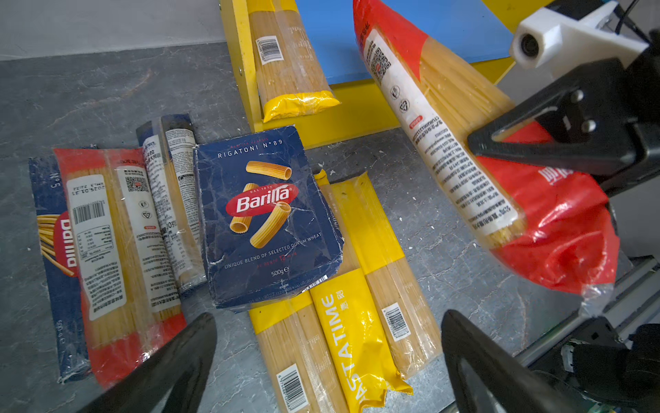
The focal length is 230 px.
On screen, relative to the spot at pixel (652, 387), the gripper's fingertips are higher.
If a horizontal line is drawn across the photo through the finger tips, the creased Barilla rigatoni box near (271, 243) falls above it.
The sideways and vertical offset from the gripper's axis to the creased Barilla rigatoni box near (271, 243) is 6.3 cm left and 7.5 cm down.
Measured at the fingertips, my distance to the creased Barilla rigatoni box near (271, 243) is 18.1 cm.
